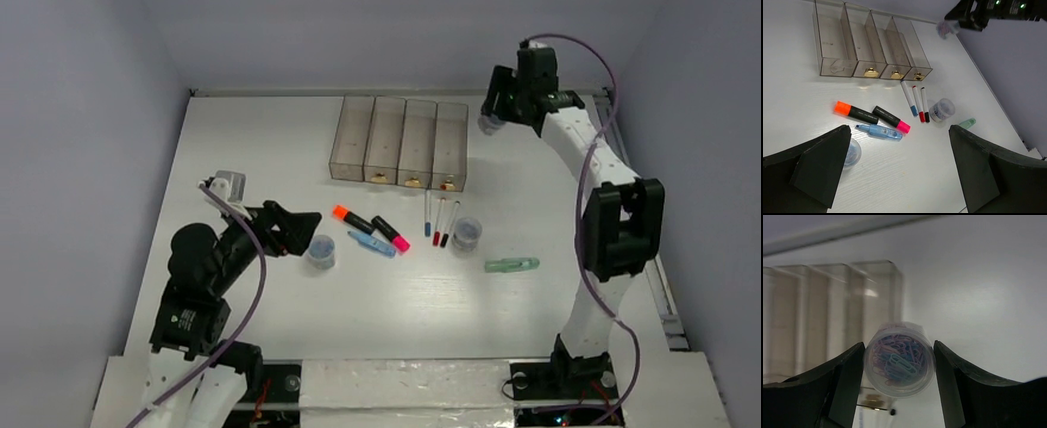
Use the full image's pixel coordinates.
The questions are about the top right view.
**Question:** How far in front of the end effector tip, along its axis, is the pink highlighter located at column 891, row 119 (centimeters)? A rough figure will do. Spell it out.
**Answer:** eighteen centimetres

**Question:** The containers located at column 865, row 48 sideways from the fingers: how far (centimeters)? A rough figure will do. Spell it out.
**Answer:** twelve centimetres to the left

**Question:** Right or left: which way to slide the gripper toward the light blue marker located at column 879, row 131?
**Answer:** left

